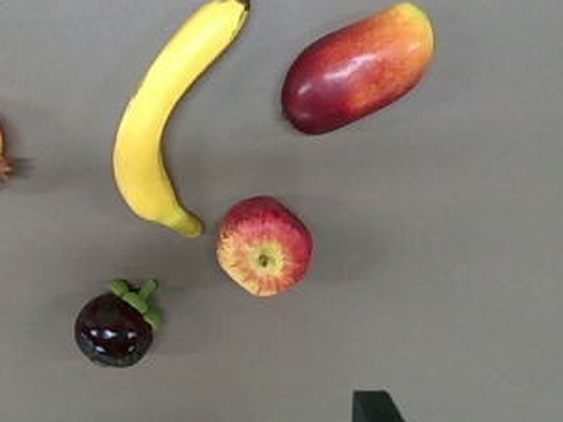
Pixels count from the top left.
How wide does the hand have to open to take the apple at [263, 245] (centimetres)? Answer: 7.2 centimetres.
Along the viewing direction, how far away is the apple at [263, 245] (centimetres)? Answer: 51.7 centimetres.
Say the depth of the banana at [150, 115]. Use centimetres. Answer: 52.4 centimetres.
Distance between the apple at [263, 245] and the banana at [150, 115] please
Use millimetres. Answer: 124 millimetres.
